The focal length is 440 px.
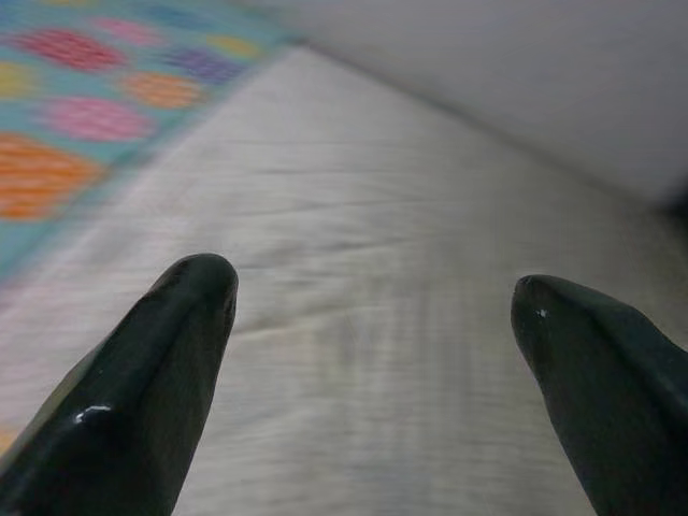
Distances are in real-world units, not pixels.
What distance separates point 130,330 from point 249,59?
1031mm

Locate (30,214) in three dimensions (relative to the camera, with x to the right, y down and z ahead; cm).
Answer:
(-34.1, -4.8, 46.6)

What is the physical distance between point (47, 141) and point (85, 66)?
0.237 metres

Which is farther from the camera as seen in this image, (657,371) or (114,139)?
(114,139)

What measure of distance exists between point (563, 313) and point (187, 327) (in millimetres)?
68

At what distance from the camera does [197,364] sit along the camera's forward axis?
0.077m

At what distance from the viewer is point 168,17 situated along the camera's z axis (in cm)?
96.6

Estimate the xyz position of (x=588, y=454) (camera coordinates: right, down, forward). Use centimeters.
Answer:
(4.0, 3.3, 7.3)

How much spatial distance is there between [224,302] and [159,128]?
67.1 cm

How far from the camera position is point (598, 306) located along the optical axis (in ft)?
0.255

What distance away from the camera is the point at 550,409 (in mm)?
86

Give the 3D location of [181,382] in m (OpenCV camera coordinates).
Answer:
(-0.027, 0.020, 0.070)

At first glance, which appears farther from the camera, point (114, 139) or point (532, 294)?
point (114, 139)

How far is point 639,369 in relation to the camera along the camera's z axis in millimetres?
63

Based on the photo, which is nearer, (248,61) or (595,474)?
(595,474)

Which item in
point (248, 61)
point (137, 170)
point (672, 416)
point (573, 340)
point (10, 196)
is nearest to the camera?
point (672, 416)

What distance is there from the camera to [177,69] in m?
0.827

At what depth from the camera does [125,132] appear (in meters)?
0.630

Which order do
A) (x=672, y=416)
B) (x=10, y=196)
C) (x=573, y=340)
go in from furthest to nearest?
(x=10, y=196) → (x=573, y=340) → (x=672, y=416)

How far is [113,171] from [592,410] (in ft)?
2.024

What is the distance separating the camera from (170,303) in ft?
0.244

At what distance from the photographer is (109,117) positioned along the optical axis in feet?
2.100
